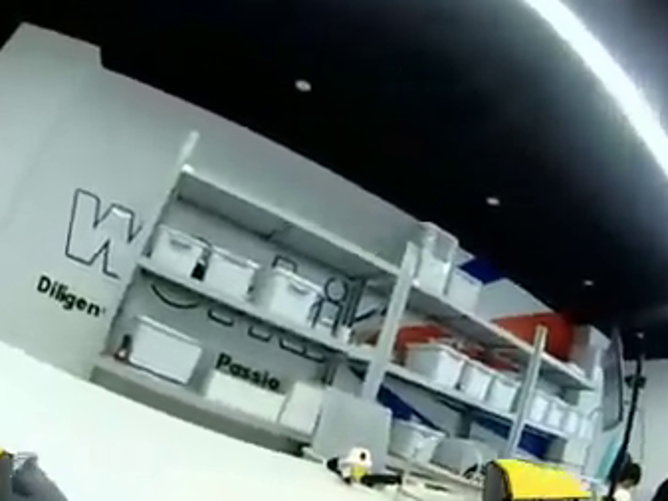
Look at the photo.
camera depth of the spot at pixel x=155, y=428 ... 0.72 meters
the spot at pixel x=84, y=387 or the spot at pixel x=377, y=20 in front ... The spot at pixel x=84, y=387
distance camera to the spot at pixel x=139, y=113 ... 2.70 meters
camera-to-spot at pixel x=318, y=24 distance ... 2.04 meters
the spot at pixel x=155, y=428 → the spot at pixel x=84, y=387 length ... 0.22 meters
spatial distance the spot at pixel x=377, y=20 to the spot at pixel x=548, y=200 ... 1.81 meters
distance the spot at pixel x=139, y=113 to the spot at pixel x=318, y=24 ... 1.50 meters
